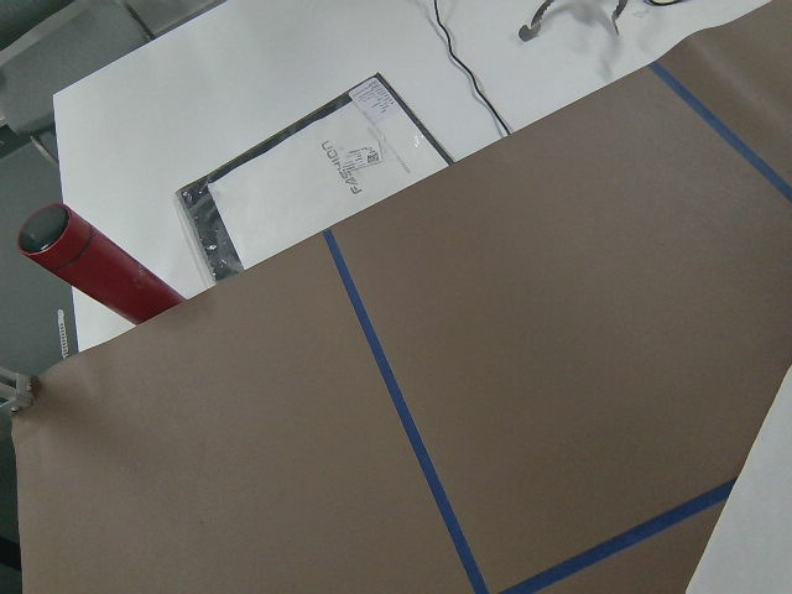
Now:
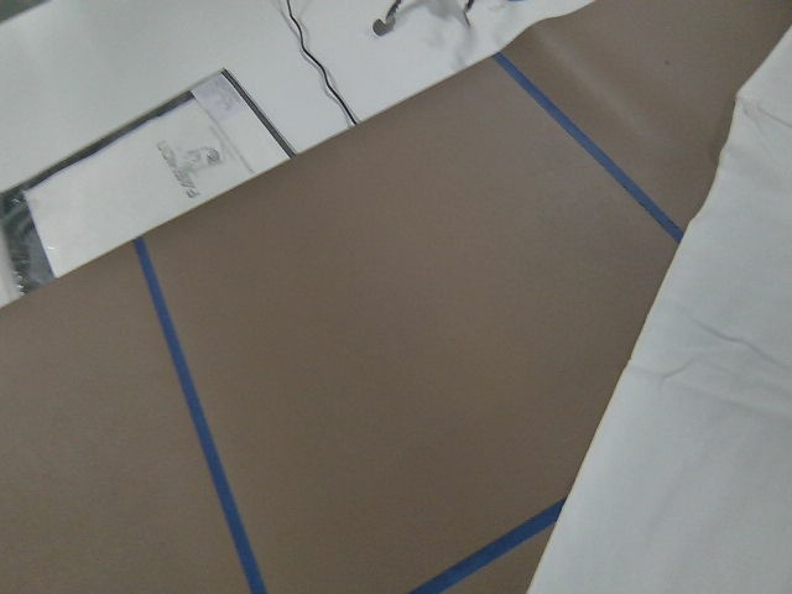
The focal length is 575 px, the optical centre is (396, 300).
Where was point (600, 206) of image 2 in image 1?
[765, 211]
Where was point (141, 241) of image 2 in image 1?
[330, 234]
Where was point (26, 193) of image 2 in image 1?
[210, 186]
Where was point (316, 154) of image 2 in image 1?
[481, 157]
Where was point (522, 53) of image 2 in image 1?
[679, 63]
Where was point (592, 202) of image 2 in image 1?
[756, 207]
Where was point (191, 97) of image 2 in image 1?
[348, 99]
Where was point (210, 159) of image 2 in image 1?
[370, 158]
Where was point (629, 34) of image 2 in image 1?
[791, 43]
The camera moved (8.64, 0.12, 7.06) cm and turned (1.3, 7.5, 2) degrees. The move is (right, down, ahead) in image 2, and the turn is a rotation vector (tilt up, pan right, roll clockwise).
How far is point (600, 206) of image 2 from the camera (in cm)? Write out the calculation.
In image 1: (765, 211)
Lens distortion: small
Without the rotation = (765, 211) rotated by (-1.3, -7.5, -2) degrees = (663, 219)
Parallax in x = 663 − 600 = 63 px
Pixels from centre = 663 − 396 = 267 px
Depth = (focal length × move right − pixels from centre × move ahead) / parallax = (575 × 8.64 − 267 × 7.06) / 63 = (4968 − 1885.02) / 63 = 3082.98 / 63 = 48.9 cm
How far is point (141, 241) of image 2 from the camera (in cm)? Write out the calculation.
In image 1: (330, 234)
Lens distortion: small
Without the rotation = (330, 234) rotated by (-1.3, -7.5, -2) degrees = (250, 249)
Parallax in x = 250 − 141 = 109 px
Pixels from centre = 250 − 396 = -146 px
Depth = (focal length × move right − pixels from centre × move ahead) / parallax = (575 × 8.64 − (-146) × 7.06) / 109 = (4968 − (-1030.76)) / 109 = 5998.76 / 109 = 55.0 cm
